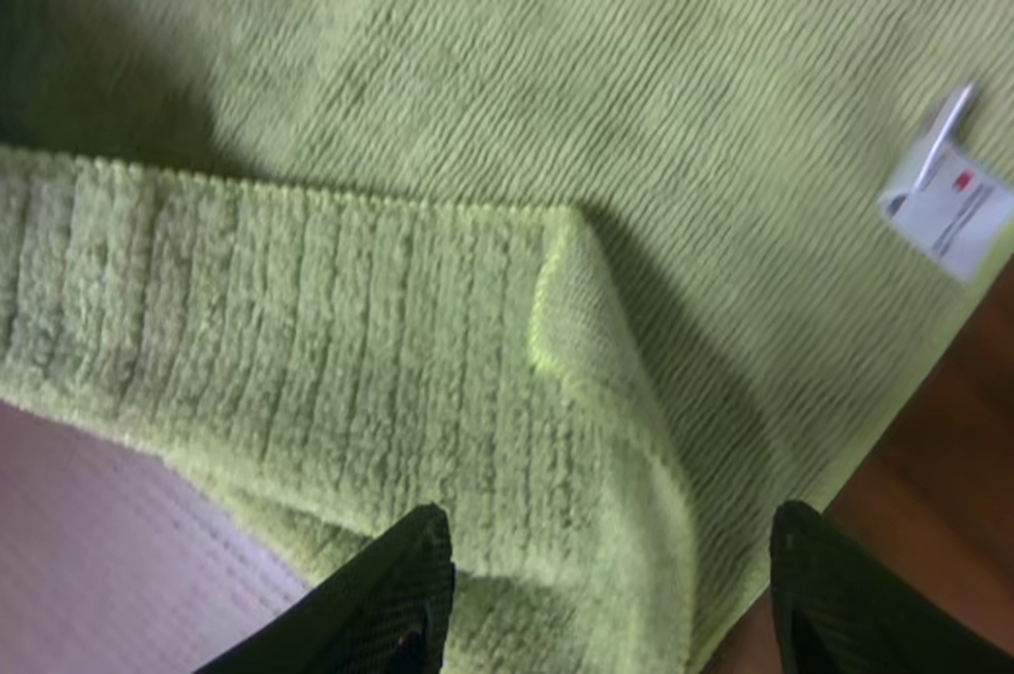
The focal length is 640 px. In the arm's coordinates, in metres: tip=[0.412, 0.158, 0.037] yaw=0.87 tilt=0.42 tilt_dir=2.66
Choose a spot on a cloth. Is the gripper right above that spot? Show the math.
Cloth: at (498, 277)
Spot straight below the gripper: (621, 480)
Error right in the image ~ -0.028 m
Error up in the image ~ 0.043 m
Image right, in the arm's axes = (cos(yaw), sin(yaw)) = (cos(0.87), sin(0.87)) = (0.645, 0.764)
Image up, in the arm's axes = (-sin(yaw), cos(yaw)) = (-0.764, 0.645)
Move = error right * image right + error up * image up = -0.028 * (0.645, 0.764) + 0.043 * (-0.764, 0.645) = (-0.051, 0.006) m
Target = tip + move = (0.412, 0.158) + (-0.051, 0.006) = (0.361, 0.164) m
Length of the move = sqrt((-0.051)**2 + 0.006**2) = 0.051 m
Lined up (within 0.02 m)? 0.051 >= 0.02, so no
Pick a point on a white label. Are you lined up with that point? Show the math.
White label: at (952, 215)
Spot straight below the gripper: (621, 480)
Error right in the image ~ 0.068 m
Error up in the image ~ 0.056 m
Image right, in the arm's axes = (cos(yaw), sin(yaw)) = (cos(0.87), sin(0.87)) = (0.645, 0.764)
Image up, in the arm's axes = (-sin(yaw), cos(yaw)) = (-0.764, 0.645)
Move = error right * image right + error up * image up = 0.068 * (0.645, 0.764) + 0.056 * (-0.764, 0.645) = (0.001, 0.088) m
Target = tip + move = (0.412, 0.158) + (0.001, 0.088) = (0.413, 0.246) m
Length of the move = sqrt(0.001**2 + 0.088**2) = 0.088 m
Lined up (within 0.02 m)? 0.088 >= 0.02, so no
